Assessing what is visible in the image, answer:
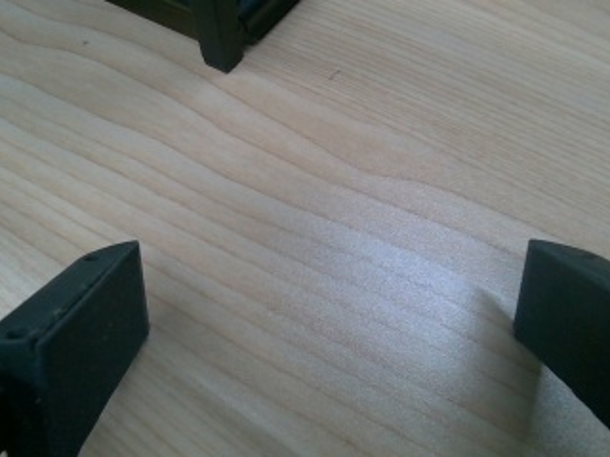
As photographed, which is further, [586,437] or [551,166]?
[551,166]

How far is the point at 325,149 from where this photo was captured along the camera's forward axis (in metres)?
0.124

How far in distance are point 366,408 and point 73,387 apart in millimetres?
59

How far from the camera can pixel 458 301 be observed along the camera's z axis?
0.103 metres

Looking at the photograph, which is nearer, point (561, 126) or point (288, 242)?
point (288, 242)

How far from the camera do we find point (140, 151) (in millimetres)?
122

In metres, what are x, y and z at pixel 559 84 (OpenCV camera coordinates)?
(0.084, -0.047, 0.139)

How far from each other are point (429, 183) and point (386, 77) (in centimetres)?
4.3

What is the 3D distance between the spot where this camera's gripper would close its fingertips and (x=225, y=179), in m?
0.034

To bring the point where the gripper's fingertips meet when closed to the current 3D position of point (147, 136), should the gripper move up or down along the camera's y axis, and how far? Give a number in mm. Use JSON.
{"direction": "up", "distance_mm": 35}

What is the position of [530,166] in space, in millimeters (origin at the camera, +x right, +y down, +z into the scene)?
(66, -18, 123)

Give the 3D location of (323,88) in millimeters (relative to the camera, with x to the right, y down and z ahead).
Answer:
(6, -46, 136)

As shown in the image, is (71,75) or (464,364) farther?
(71,75)

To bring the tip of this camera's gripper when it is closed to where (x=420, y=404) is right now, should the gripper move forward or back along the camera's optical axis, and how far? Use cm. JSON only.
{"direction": "back", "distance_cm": 2.1}

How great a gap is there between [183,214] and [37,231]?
0.040 m

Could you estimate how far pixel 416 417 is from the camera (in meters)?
0.090

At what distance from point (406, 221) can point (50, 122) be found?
11.3 centimetres

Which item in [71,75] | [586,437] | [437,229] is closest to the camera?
[586,437]

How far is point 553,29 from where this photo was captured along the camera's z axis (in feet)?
0.499

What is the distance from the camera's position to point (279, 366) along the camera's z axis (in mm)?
94

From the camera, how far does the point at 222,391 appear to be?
0.300ft

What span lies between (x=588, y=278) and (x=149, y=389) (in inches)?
3.47

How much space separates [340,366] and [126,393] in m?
0.048

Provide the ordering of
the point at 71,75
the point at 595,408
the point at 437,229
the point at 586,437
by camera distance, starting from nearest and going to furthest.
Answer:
the point at 595,408 → the point at 586,437 → the point at 437,229 → the point at 71,75

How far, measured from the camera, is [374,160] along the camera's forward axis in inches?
4.81

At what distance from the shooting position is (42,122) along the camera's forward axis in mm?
127

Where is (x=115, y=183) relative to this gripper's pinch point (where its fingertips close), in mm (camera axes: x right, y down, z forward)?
(-59, -19, 4)
